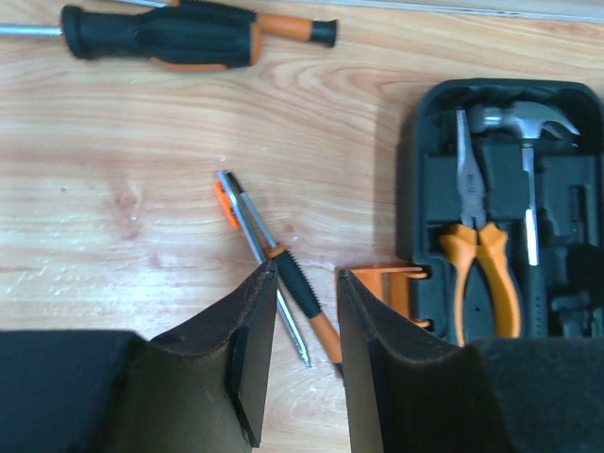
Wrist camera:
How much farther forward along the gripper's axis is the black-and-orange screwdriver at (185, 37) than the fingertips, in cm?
approximately 10.8 centimeters

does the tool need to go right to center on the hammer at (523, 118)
yes

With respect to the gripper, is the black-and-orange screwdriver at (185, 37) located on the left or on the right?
left

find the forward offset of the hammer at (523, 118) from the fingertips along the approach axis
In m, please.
approximately 0.124 meters

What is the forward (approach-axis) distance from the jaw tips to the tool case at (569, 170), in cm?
approximately 10.4 centimeters

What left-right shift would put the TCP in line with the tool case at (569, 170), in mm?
right 169 millimeters

